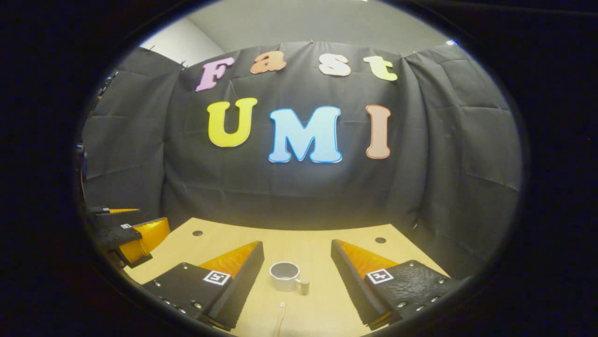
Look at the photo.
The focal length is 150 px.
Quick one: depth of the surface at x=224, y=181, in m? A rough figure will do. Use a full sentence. The z-distance from the camera to the surface at x=224, y=181 is 0.80 meters.
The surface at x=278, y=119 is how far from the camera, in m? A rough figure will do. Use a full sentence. The surface at x=278, y=119 has a depth from the camera of 0.70 meters.
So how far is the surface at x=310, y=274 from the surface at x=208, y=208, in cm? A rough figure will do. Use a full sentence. The direct distance between the surface at x=310, y=274 and the surface at x=208, y=208 works out to 75 centimeters.
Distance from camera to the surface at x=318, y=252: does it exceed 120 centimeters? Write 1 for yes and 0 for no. 0
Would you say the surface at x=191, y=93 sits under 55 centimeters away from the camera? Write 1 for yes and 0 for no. 0
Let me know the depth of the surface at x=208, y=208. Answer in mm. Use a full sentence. The surface at x=208, y=208 sits 839 millimeters from the camera.
